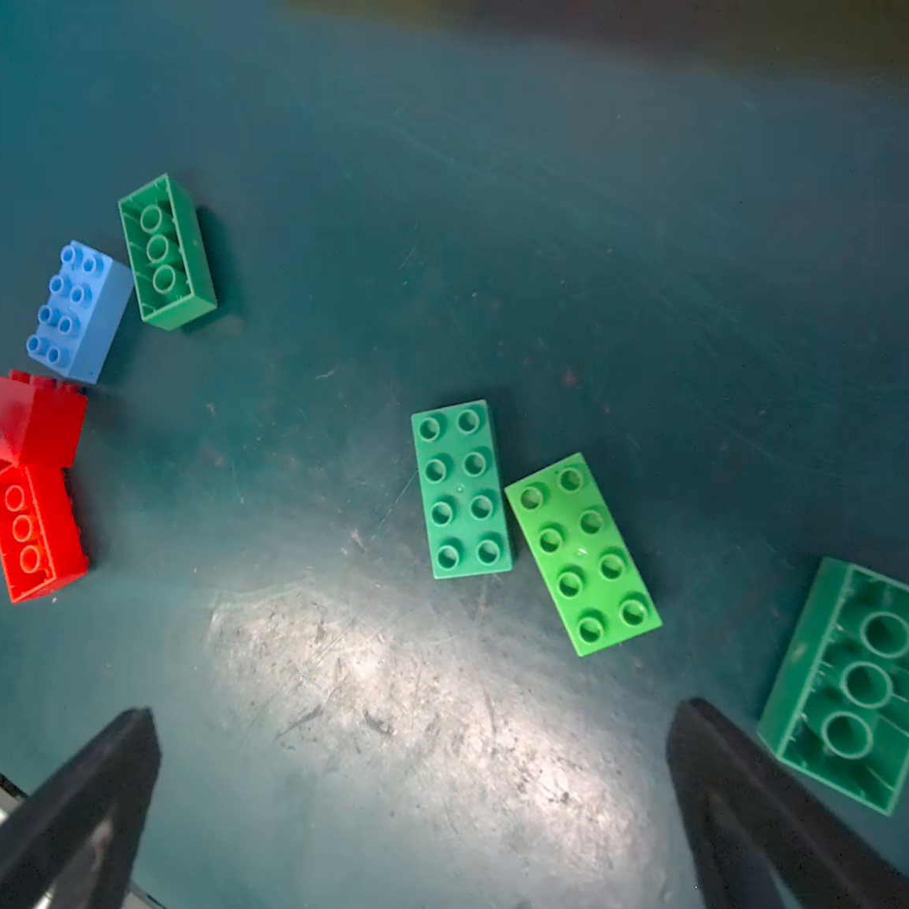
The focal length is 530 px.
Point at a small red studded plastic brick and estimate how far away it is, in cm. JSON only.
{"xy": [38, 406], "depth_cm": 27.0}
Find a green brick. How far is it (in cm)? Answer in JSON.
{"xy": [863, 671], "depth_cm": 17.2}
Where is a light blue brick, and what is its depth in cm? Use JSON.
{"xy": [69, 344], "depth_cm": 27.7}
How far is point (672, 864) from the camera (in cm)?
19.6
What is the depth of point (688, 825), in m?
0.090
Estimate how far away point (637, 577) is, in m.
0.191
